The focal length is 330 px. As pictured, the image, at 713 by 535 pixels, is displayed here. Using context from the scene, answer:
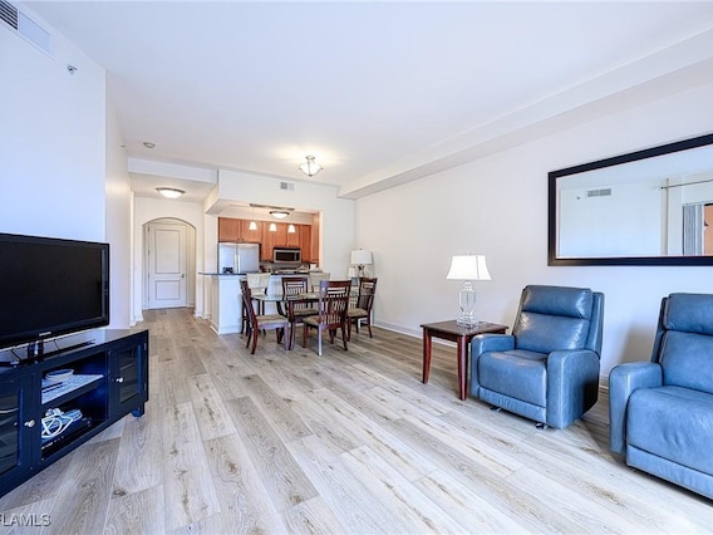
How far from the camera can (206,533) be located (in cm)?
144

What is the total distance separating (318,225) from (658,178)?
17.5 ft

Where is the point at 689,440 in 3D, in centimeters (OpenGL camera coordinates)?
(162, -84, -157)

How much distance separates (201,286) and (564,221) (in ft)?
23.1

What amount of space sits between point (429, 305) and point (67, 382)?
4.06m

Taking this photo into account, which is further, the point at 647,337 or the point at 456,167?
the point at 456,167

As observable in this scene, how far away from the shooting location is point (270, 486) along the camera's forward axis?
1.73 m

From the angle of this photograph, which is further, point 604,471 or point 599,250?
point 599,250

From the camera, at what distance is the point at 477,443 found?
2.12 meters

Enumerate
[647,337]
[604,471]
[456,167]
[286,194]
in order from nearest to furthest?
[604,471]
[647,337]
[456,167]
[286,194]

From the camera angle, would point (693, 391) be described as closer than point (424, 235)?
Yes

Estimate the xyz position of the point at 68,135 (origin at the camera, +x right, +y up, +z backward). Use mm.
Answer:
(-2074, 955, -2459)

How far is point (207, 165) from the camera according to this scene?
17.4 feet

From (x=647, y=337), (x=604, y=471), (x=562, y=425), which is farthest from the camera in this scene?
(x=647, y=337)

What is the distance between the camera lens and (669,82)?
2.39m

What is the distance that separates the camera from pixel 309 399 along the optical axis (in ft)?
9.31

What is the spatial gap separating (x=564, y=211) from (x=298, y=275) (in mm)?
4149

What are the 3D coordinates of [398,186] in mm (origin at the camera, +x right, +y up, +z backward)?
(722, 1373, -5623)

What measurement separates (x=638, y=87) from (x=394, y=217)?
3.61 meters

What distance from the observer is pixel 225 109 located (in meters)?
3.40

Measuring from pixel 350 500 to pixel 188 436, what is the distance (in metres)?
1.26

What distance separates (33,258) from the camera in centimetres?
186

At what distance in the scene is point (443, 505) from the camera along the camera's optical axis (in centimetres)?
158
